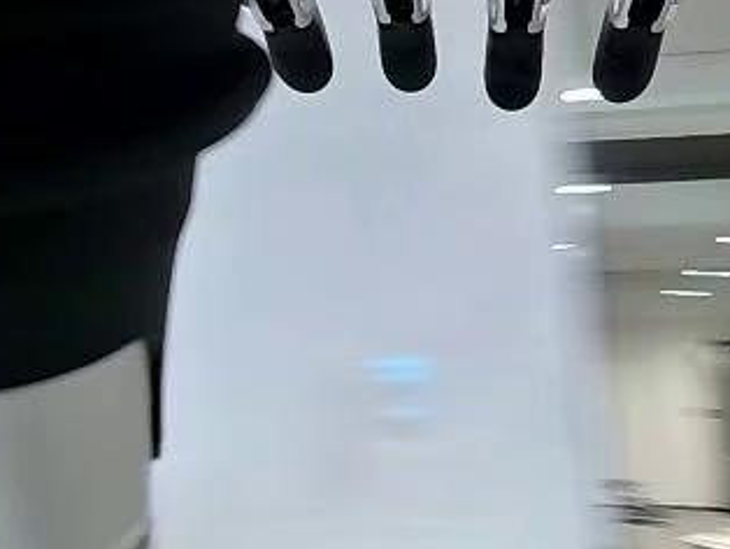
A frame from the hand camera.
How big is the depth gap between the surface at (494, 473) and the surface at (52, 229)? by 0.586 m
distance camera the surface at (491, 347) 0.685 m.
For the surface at (321, 547) and the surface at (147, 182), whose distance to the camera is larger? Probably the surface at (321, 547).
Distance of the surface at (363, 324) from the lens? It's about 0.712 m away.
